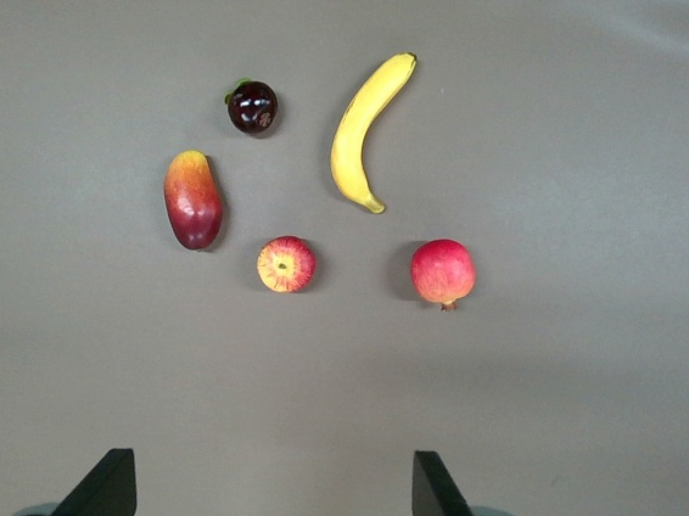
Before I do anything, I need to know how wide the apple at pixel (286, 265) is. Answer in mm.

70 mm

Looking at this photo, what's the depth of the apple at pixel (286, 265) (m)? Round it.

0.56 m

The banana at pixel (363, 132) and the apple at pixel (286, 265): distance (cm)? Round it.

19 cm

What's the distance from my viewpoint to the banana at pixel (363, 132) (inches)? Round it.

22 in

